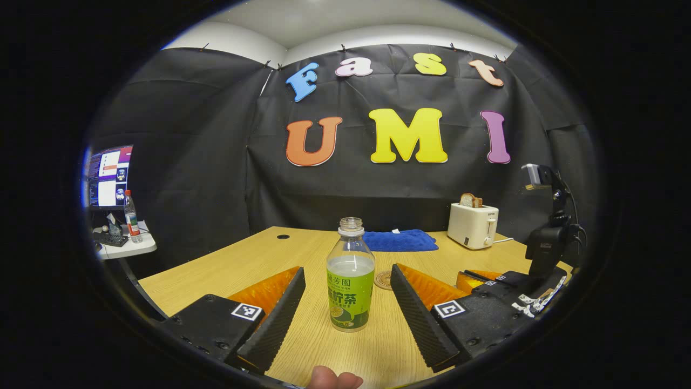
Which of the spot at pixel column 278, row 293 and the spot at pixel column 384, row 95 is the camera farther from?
The spot at pixel column 384, row 95.
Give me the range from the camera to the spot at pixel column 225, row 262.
14.6 inches.
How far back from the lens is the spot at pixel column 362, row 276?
6.6 inches.
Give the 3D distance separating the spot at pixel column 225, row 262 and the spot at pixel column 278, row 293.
16.9 inches.
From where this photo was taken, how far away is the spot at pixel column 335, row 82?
29.8 inches.
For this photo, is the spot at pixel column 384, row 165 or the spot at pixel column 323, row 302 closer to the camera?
The spot at pixel column 323, row 302.
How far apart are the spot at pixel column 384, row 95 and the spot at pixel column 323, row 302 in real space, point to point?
35.8 inches.
